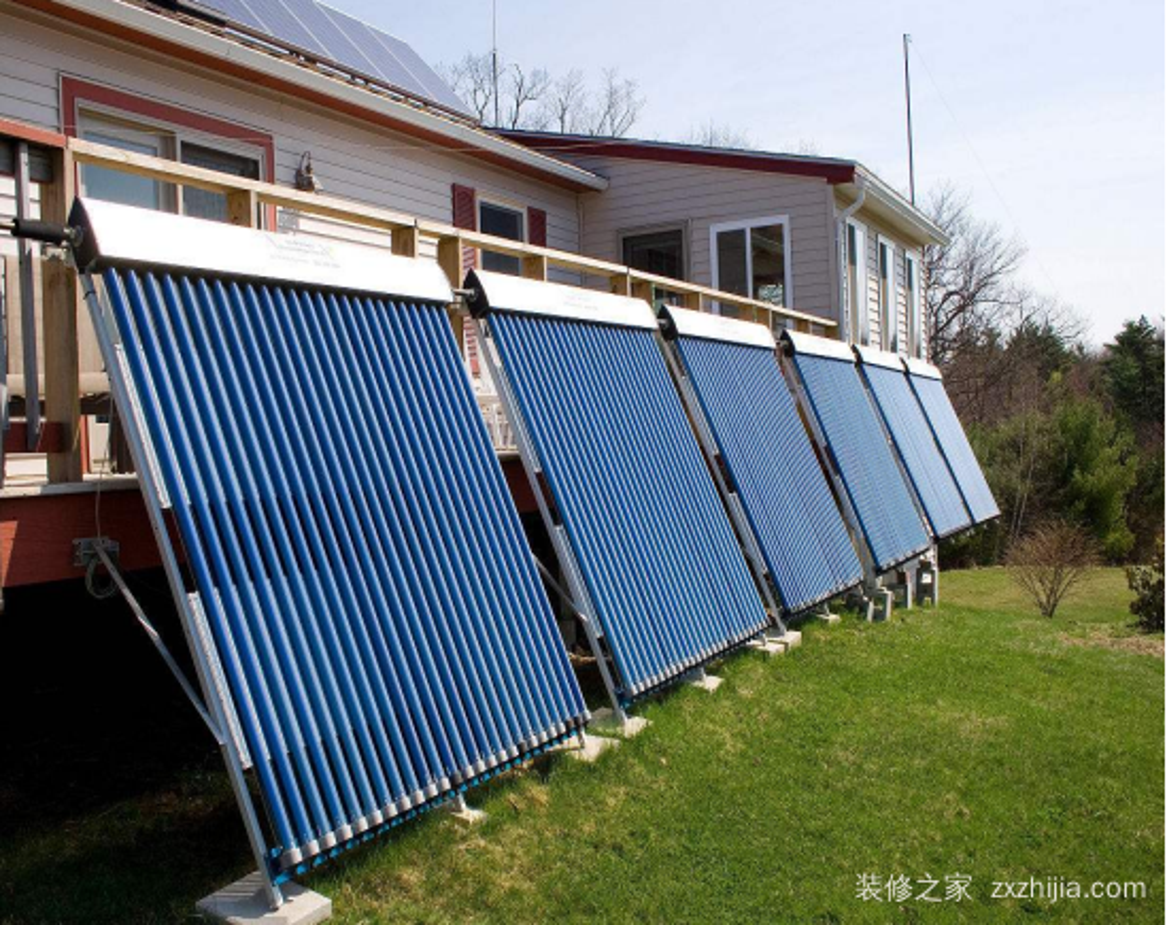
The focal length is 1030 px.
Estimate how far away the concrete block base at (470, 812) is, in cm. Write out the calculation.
Edge pixels: (452, 800), (485, 821)
Physical span: about 14.6 cm
Span in the image = sqrt((485 - 452)^2 + (821 - 800)^2) = 39 px
Distance from the camera = focal length * physical span / span in the image = 1030 * 14.6 / 39 = 385.6 cm
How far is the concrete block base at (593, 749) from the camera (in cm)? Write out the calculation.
Edge pixels: (566, 753), (620, 742)
Physical span: about 24.2 cm
Span in the image = sqrt((620 - 566)^2 + (753 - 742)^2) = 55 px
Distance from the camera = focal length * physical span / span in the image = 1030 * 24.2 / 55 = 453.2 cm
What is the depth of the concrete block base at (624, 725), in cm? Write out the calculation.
Edge pixels: (591, 715), (650, 725)
Physical span: about 28.2 cm
Span in the image = sqrt((650 - 591)^2 + (725 - 715)^2) = 60 px
Distance from the camera = focal length * physical span / span in the image = 1030 * 28.2 / 60 = 484.1 cm
